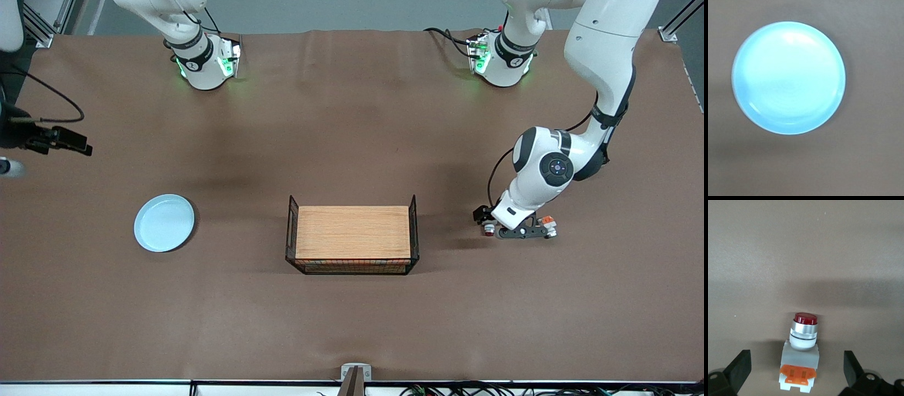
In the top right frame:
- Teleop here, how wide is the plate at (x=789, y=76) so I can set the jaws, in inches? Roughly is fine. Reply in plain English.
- The width of the plate at (x=789, y=76) is 7 inches.
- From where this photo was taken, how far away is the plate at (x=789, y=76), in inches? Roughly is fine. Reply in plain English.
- The camera sees the plate at (x=789, y=76) at a depth of 20 inches.
